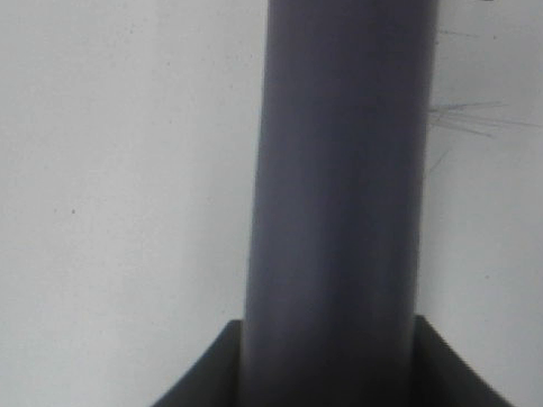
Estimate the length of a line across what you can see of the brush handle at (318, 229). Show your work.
Actual size ≈ 2.9 cm
Opposite edges: (253, 224), (417, 237)
Size in the image = sqrt((417 - 253)^2 + (237 - 224)^2) = 165 px
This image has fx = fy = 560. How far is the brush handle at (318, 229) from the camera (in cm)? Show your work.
Distance = focal length * actual size / size in the image = 560 * 2.9 / 165 = 9.8 cm
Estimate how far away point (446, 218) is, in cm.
22.2
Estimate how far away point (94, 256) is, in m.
0.211
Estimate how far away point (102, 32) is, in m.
0.207
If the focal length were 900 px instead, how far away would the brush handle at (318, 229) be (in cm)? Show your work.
Distance = focal length * actual size / size in the image = 900 * 2.9 / 165 = 15.8 cm
